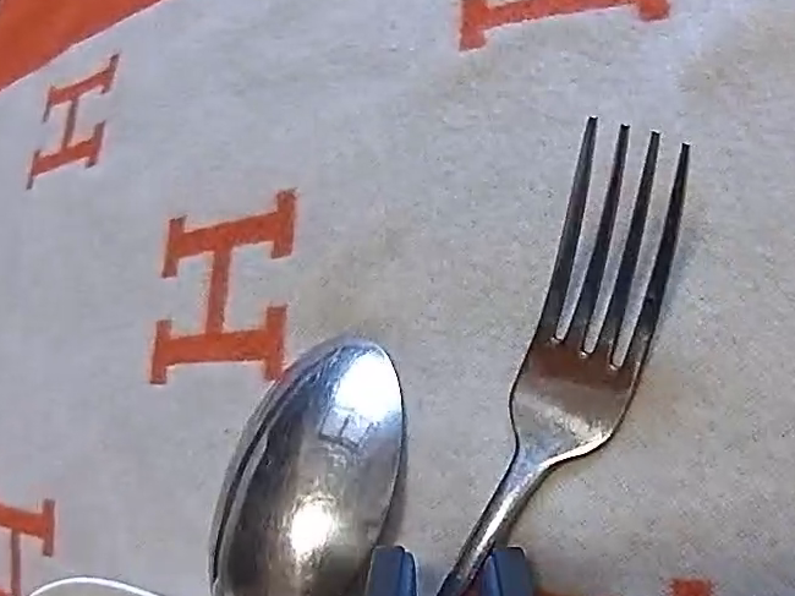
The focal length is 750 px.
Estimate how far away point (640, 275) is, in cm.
11.0
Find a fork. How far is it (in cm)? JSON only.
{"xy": [569, 393], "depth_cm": 11.1}
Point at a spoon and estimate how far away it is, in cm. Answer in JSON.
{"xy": [303, 509], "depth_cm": 12.1}
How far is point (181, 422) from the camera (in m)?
0.15
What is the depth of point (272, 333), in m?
0.14
